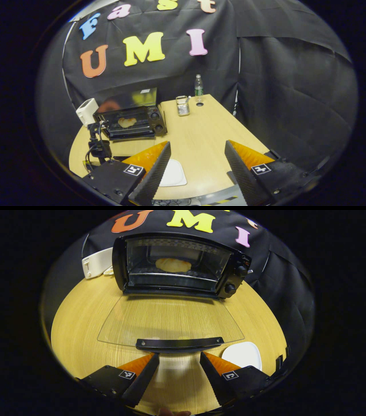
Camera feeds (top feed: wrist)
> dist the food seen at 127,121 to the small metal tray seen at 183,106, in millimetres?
roughly 340 millimetres
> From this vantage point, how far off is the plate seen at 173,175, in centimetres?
Its depth is about 29.8 centimetres.
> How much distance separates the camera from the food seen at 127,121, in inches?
Its depth is about 18.3 inches.
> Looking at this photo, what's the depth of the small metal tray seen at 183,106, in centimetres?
Roughly 65.8 centimetres.
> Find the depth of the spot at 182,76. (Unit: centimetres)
The depth is 94.0 centimetres.
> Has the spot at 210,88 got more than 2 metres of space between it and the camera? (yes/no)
No.
